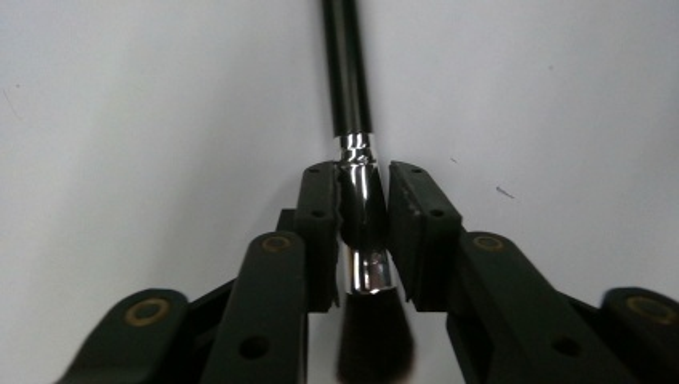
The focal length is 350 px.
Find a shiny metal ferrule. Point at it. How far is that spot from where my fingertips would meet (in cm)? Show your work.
Where the fingertips would meet: pixel (370, 198), depth ≈ 11.2 cm
Shiny metal ferrule: pixel (361, 196), depth ≈ 9.1 cm
Forward = object depth − fingertip depth = 9.1 − 11.2 = -2.1 cm
Right of the fingertips ≈ -0.4 cm
Down from the fingertips ≈ -0.1 cm
Total distance = √(forward² + right² + down²) = √((-2.1)² + (-0.4)² + (-0.1)²) = 2.1 cm
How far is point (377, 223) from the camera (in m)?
0.091
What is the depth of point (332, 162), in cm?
9.5
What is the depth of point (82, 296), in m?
0.110
